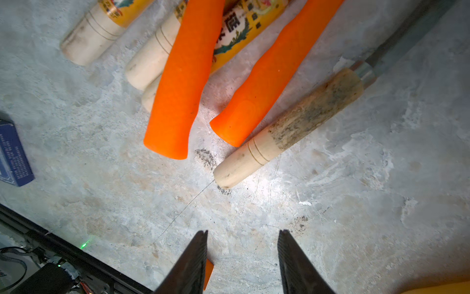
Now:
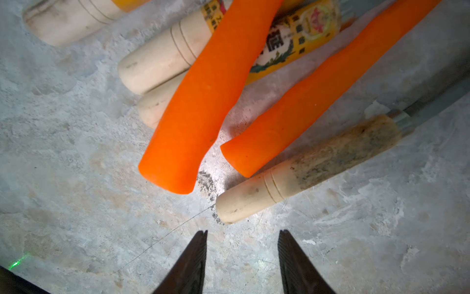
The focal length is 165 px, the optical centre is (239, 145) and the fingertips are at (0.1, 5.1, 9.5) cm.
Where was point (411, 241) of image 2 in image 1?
[407, 193]
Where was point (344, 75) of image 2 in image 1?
[299, 38]
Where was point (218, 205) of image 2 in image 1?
[215, 173]
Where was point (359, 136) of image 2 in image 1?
[323, 91]
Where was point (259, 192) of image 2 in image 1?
[245, 156]
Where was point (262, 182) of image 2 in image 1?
[247, 148]
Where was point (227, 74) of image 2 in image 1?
[193, 56]
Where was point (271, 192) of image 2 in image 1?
[254, 154]
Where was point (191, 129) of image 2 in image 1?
[174, 106]
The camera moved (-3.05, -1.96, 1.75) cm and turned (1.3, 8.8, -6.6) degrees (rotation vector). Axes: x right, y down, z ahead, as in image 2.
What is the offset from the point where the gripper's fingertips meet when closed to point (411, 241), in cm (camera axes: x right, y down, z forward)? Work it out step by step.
Same point in image 1: (407, 193)
Lens distortion: small
With the camera's turn undone = (407, 193) rotated by (-1.3, -8.8, 6.6) degrees = (357, 206)
Shift in x = 357 - 411 = -54 px
Pixels from centre = 357 - 239 = 118 px
Depth = (focal length * move right - pixels from centre * move ahead) / shift = (165 * (-3.05) - 118 * 1.75) / (-54) = (-503.25 - 206.5) / (-54) = -709.75 / (-54) = 13.1 cm
Right of the camera: about 13.7 cm
Down from the camera: about 7.2 cm
Offset = (right, down, depth) - fingertips = (13.7, 7.2, 13.1) - (0.1, 5.1, 9.5) = (13.6, 2.1, 3.6) cm
Is that point where the fingertips would close? no
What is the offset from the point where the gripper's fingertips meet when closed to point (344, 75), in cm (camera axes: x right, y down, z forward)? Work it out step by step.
Same point in image 1: (299, 38)
Lens distortion: small
With the camera's turn undone = (299, 38) rotated by (-1.3, -8.8, 6.6) degrees = (282, 54)
Shift in x = 282 - 344 = -62 px
Pixels from centre = 282 - 239 = 43 px
Depth = (focal length * move right - pixels from centre * move ahead) / shift = (165 * (-3.05) - 43 * 1.75) / (-62) = (-503.25 - 75.25) / (-62) = -578.5 / (-62) = 9.3 cm
Right of the camera: about 5.9 cm
Down from the camera: about -3.7 cm
Offset = (right, down, depth) - fingertips = (5.9, -3.7, 9.3) - (0.1, 5.1, 9.5) = (5.8, -8.8, -0.2) cm
Is that point where the fingertips would close? no
